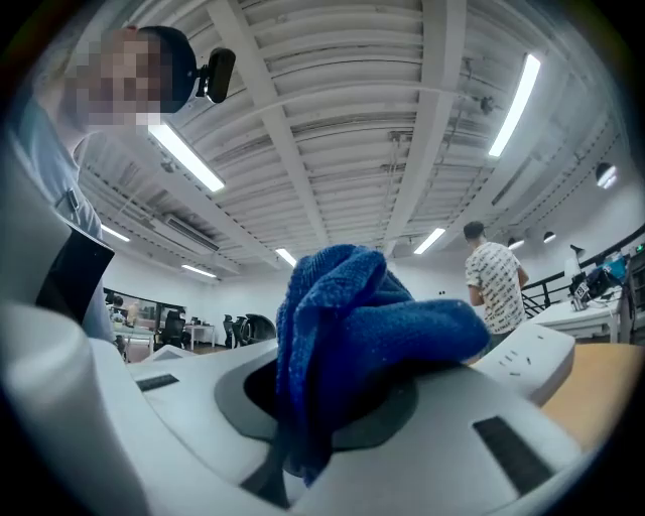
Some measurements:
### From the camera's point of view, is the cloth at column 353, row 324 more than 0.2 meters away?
No.

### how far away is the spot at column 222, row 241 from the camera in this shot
3.37 meters.

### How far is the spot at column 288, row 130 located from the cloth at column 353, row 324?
1.83 meters.

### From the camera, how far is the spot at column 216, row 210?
2.32 meters.

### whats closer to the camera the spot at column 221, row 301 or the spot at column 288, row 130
The spot at column 288, row 130.

